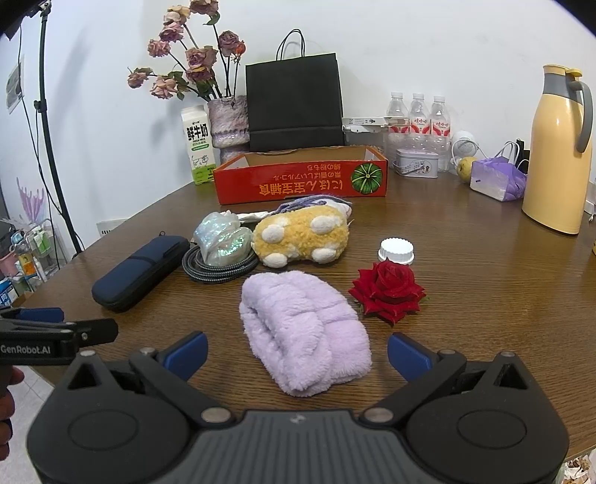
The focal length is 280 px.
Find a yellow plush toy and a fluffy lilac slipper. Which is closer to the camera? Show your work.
Yellow plush toy: pixel (311, 232), depth: about 27.6 cm
Fluffy lilac slipper: pixel (303, 328), depth: about 14.9 cm
Compare the depths: 14.9 < 27.6
Answer: fluffy lilac slipper
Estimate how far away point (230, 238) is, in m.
0.281
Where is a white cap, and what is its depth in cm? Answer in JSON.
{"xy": [396, 249], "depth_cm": 28.6}
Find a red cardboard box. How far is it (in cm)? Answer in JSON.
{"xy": [336, 170], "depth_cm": 47.0}
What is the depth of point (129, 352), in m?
0.205
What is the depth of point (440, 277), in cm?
26.1
